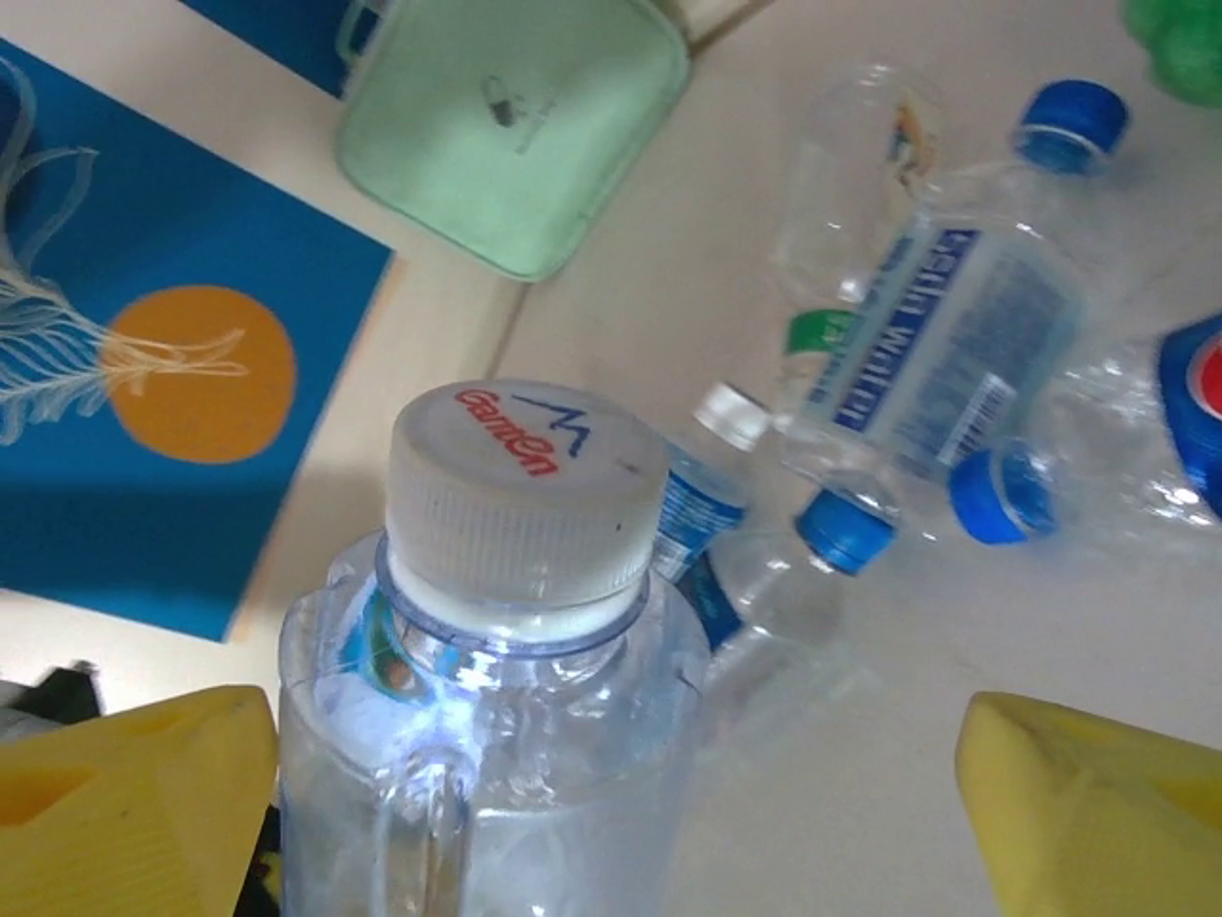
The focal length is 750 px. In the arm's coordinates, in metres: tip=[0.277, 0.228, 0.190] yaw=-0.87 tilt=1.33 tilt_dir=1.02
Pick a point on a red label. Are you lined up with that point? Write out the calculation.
Red label: pixel (1207, 363)
Going straight down, the gripper lands at: (1213, 903)
Error right in the picture ≈ 0.065 m
Error up in the picture ≈ 0.091 m
Picture right, in the arm's axes = (cos(yaw), sin(yaw)) = (cos(-0.87), sin(-0.87)) = (0.645, -0.764)
Picture up, in the arm's axes = (-sin(yaw), cos(yaw)) = (0.764, 0.645)
Move = error right × picture right + error up × picture up = 0.065 × (0.645, -0.764) + 0.091 × (0.764, 0.645) = (0.111, 0.009) m
Goal = tip + move = (0.277, 0.228) + (0.111, 0.009) = (0.388, 0.237) m
Length of the move = √(0.111² + 0.009²) = 0.111 m
Lined up (within 0.02 m)? 0.111 ≥ 0.02, so no
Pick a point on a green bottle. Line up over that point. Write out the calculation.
Green bottle: pixel (1177, 29)
Going straight down, the gripper lands at: (1213, 903)
Error right in the picture ≈ 0.108 m (measured in the arm's xy plane; from this camera angle, the point appears left of the landing spot)
Error up in the picture ≈ 0.210 m
Picture right, in the arm's axes = (cos(yaw), sin(yaw)) = (cos(-0.87), sin(-0.87)) = (0.645, -0.764)
Picture up, in the arm's axes = (-sin(yaw), cos(yaw)) = (0.764, 0.645)
Move = error right × picture right + error up × picture up = 0.108 × (0.645, -0.764) + 0.210 × (0.764, 0.645) = (0.230, 0.053) m
Goal = tip + move = (0.277, 0.228) + (0.230, 0.053) = (0.507, 0.281) m
Length of the move = √(0.230² + 0.053²) = 0.236 m
Lined up already (within 0.02 m)? 0.236 ≥ 0.02, so no
